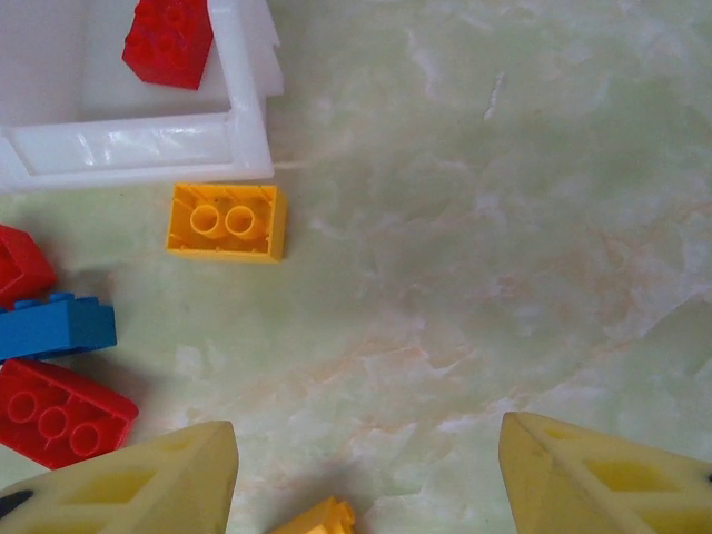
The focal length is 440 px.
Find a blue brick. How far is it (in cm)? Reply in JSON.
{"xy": [56, 326], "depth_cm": 17.8}
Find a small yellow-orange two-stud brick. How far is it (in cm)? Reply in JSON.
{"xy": [227, 223], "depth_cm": 19.0}
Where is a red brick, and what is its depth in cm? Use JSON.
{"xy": [62, 412], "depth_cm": 18.1}
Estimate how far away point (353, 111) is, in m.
0.22
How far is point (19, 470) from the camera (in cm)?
19.9
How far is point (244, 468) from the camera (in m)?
0.19
